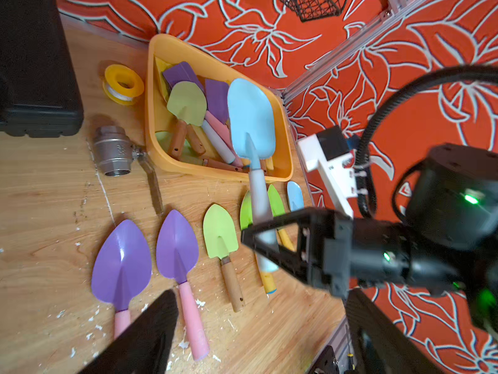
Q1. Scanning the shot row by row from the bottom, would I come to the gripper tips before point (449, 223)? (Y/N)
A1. Y.

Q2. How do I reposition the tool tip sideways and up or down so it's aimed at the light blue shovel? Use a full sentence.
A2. To point right at the light blue shovel, I need to shift 12 millimeters to the left and 35 millimeters up.

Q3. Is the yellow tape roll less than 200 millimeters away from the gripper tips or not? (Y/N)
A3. N

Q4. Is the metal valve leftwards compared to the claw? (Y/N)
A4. Y

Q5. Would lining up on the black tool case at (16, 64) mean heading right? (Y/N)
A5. N

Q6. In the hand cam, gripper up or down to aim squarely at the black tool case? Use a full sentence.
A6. In my own camera frame, to point at the black tool case I have to go up.

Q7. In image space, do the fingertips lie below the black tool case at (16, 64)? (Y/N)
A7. Y.

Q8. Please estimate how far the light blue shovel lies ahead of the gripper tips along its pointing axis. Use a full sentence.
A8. The remaining forward travel before the fingers are even with the light blue shovel is 193 millimeters.

